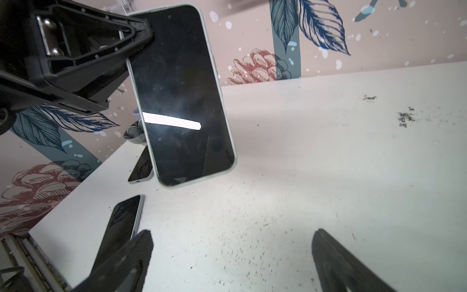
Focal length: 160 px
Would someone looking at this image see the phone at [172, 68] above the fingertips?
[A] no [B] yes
B
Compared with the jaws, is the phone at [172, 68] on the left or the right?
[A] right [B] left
B
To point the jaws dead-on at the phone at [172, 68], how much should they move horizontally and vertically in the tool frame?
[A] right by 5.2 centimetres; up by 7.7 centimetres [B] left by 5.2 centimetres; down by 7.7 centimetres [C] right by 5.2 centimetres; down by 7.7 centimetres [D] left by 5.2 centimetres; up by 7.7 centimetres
D
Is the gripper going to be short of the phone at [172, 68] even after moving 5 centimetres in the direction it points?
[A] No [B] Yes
B
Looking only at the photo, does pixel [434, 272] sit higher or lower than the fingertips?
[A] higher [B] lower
B
